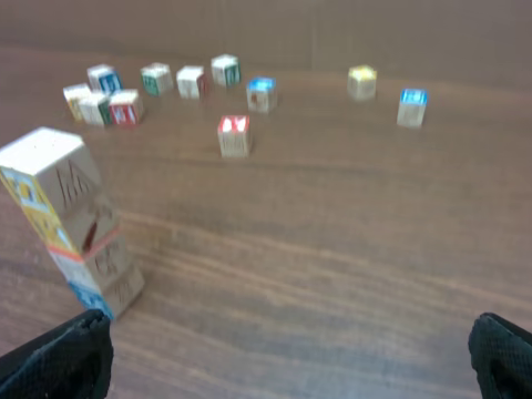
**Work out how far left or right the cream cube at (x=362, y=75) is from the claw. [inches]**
3.1 inches right

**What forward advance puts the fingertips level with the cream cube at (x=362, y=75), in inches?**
Around 16.4 inches

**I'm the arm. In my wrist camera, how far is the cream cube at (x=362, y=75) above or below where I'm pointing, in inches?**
0.9 inches up

